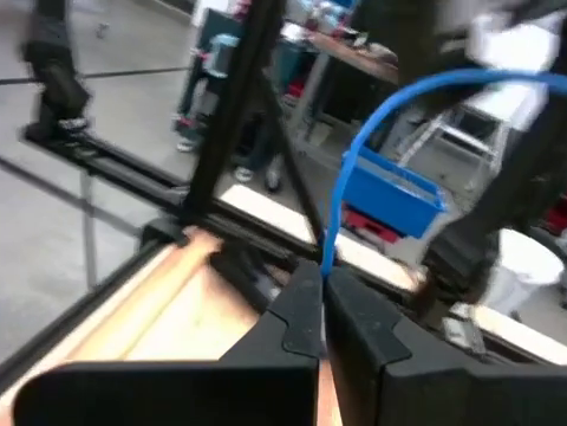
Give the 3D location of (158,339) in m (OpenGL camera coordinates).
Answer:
(-0.120, -0.121, -0.367)

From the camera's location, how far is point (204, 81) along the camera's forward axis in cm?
239.6

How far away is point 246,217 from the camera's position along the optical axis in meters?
0.586

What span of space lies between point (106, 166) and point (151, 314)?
0.904 feet

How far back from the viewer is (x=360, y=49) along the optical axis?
222.9 centimetres

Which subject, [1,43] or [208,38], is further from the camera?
[1,43]

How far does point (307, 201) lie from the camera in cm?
49.6

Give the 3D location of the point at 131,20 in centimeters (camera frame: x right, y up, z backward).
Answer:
(-203.4, 257.0, -511.4)

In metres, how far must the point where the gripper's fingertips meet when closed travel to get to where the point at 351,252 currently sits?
0.552

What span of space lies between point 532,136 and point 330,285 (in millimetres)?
429

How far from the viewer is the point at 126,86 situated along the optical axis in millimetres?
3113

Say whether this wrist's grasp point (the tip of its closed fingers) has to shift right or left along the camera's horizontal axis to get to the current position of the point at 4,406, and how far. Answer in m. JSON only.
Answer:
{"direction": "left", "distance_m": 0.210}

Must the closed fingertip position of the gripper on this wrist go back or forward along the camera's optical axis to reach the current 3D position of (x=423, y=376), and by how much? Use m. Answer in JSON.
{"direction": "back", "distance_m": 0.064}

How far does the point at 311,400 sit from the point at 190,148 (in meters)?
2.663

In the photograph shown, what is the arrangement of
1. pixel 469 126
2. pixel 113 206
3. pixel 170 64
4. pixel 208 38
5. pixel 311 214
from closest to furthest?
pixel 311 214 → pixel 113 206 → pixel 208 38 → pixel 170 64 → pixel 469 126

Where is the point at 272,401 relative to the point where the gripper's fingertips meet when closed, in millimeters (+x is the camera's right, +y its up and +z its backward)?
(-12, 2, 75)

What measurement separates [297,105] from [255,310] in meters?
2.091

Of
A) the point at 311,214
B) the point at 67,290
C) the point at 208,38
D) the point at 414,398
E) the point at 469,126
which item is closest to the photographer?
the point at 414,398

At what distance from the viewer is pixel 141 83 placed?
3.292 meters

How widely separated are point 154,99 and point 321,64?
153.1 cm

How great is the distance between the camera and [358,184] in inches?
75.72

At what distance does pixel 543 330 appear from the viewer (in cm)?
246.8

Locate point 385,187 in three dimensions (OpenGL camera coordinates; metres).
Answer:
(0.506, 0.126, -1.893)

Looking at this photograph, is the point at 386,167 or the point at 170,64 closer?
the point at 386,167

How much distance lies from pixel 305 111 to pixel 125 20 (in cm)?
390.0

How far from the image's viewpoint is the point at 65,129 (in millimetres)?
551

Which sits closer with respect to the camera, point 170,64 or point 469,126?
point 170,64
